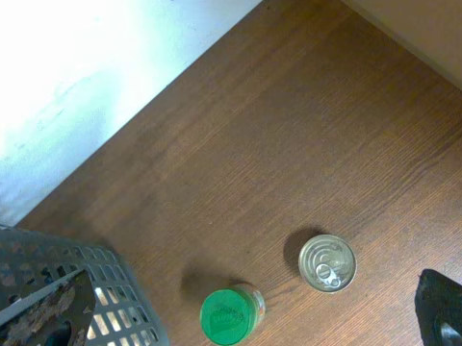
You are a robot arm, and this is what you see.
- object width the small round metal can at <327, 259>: 2.9 inches
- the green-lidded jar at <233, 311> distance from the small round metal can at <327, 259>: 5.5 inches
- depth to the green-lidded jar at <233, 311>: 14.9 inches
